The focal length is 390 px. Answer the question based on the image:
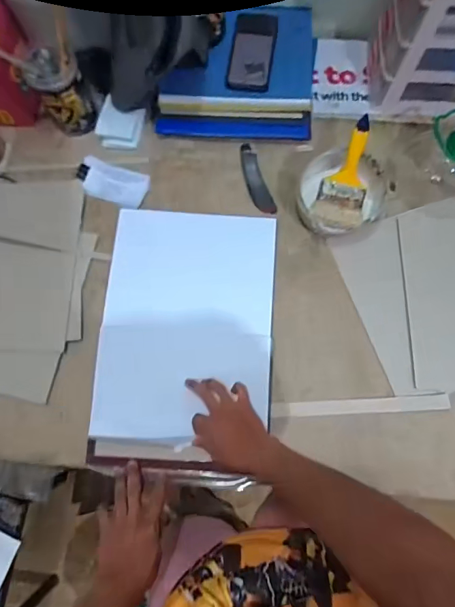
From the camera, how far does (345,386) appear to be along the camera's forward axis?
633 millimetres

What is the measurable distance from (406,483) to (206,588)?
0.361m

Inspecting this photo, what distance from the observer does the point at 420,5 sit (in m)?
0.564

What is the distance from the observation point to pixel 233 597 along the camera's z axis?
1.323ft

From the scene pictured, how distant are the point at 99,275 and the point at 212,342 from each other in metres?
0.232

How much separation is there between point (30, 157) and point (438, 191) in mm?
743

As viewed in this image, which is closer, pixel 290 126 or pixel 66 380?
pixel 66 380

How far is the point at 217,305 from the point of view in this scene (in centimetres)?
66.1

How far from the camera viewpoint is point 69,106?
0.687 meters

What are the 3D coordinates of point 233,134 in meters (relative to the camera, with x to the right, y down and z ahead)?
(0.012, -0.321, 0.743)

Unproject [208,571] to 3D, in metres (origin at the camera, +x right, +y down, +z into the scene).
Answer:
(-0.023, 0.315, 0.461)

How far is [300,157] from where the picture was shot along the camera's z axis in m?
0.728

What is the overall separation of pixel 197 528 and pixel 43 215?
0.608 meters

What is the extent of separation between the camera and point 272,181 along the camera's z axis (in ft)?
2.340

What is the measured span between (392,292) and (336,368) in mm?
180

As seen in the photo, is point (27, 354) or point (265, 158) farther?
point (265, 158)

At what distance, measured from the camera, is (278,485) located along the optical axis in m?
0.550

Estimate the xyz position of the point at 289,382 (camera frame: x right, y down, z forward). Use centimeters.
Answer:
(10.2, 12.8, 63.9)

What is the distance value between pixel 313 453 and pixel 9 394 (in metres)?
0.493

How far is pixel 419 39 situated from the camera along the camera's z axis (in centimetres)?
61.8
